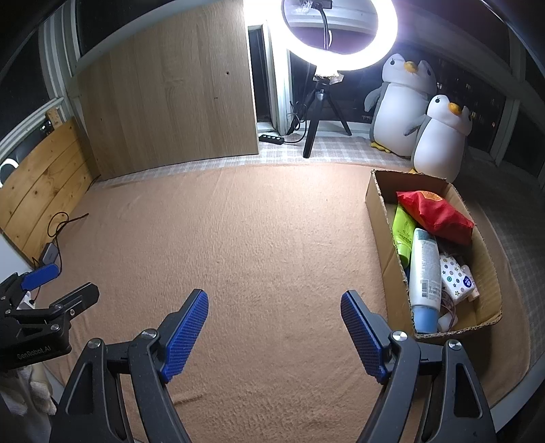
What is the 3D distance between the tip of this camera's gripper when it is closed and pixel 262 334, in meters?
0.13

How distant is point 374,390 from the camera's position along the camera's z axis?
168 mm

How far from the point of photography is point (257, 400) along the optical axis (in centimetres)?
17.6

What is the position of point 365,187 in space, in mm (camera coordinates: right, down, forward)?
(176, -94, 371)

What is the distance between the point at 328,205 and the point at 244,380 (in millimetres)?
291

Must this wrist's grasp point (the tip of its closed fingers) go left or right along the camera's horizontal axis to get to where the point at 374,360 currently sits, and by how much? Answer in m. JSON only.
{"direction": "right", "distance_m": 0.038}

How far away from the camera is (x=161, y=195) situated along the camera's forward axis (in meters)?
0.42

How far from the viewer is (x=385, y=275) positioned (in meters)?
0.24

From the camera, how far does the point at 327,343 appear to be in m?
0.21

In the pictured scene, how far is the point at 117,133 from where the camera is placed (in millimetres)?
428

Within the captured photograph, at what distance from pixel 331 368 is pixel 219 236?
0.25 metres

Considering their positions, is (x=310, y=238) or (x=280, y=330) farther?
(x=310, y=238)

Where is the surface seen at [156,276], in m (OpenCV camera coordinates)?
(-0.182, 0.063, 0.286)

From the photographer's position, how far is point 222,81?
361 mm

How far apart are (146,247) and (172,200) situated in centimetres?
12.1

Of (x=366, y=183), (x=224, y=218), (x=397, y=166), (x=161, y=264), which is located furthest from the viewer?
(x=397, y=166)

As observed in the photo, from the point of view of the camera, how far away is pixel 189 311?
0.290 ft

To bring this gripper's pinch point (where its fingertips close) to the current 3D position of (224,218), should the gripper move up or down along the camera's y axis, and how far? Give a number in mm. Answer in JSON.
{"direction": "up", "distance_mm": 66}

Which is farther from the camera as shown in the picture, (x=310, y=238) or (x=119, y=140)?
(x=119, y=140)

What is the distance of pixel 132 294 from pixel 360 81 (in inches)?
28.00

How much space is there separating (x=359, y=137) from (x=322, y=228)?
14.51 inches

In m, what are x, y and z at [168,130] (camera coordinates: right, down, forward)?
(-0.269, -0.268, 0.437)

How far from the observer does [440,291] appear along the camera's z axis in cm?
18.5

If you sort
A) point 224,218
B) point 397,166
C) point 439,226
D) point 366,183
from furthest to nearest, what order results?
1. point 397,166
2. point 366,183
3. point 224,218
4. point 439,226

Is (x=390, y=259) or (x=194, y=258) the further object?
(x=194, y=258)

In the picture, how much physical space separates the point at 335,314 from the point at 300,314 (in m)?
0.04

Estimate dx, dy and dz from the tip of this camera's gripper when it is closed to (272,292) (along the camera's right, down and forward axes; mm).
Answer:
(-3, 35, 131)
